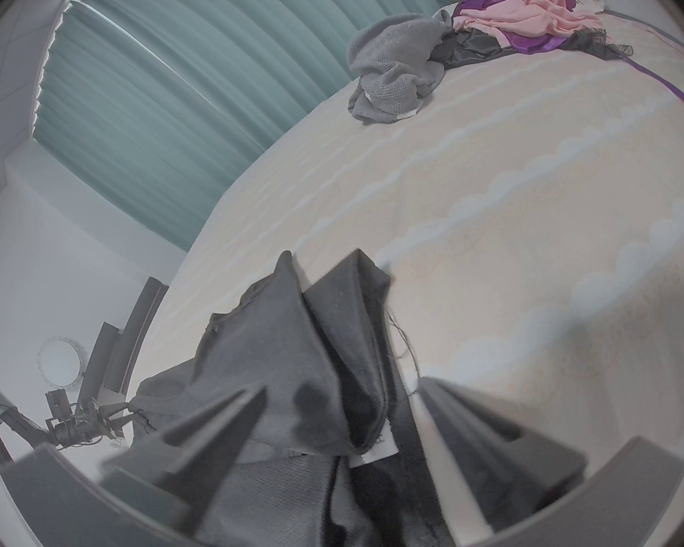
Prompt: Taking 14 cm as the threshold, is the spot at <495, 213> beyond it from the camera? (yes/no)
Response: No

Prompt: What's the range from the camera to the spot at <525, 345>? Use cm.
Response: About 6.6 cm

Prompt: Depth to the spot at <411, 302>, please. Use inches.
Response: About 4.2 in

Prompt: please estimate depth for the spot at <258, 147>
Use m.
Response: About 1.397 m

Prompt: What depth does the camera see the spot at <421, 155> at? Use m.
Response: About 0.165 m

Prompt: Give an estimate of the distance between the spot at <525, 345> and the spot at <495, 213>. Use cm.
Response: About 7.1 cm

